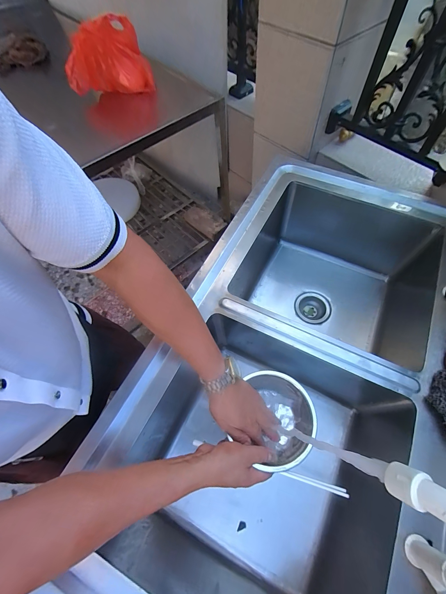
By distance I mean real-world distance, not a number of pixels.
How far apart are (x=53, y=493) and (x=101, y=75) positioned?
1.104m

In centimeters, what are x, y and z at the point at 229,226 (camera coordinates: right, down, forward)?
(1.9, -16.6, 60.1)

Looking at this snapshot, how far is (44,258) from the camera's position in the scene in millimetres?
251

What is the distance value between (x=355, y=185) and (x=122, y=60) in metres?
0.827

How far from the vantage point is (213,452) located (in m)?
0.342

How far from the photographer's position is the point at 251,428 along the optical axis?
379 millimetres

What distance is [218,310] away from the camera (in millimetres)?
501

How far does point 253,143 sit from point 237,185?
0.331m

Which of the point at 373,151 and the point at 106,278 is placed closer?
the point at 106,278

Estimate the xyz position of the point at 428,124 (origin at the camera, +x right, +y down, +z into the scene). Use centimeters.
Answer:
(57.3, -47.5, 67.6)

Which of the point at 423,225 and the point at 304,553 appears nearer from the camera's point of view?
the point at 304,553

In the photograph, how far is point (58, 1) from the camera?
4.517ft

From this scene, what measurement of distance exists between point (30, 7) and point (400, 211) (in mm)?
2081

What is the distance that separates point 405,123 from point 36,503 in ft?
3.666

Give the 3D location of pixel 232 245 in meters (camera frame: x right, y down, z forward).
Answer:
(0.024, -0.116, 0.574)

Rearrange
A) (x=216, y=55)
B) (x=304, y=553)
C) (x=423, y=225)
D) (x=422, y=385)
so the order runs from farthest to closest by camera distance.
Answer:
(x=216, y=55), (x=423, y=225), (x=304, y=553), (x=422, y=385)

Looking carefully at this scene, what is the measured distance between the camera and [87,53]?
807 mm

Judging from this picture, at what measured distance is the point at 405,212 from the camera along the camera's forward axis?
0.617m

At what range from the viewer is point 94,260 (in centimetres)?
26.8

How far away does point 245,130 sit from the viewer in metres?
1.139

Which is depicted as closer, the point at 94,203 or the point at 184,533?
the point at 94,203

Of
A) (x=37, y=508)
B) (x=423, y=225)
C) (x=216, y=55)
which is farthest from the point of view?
(x=216, y=55)

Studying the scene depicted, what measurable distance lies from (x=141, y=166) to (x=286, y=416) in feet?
5.513
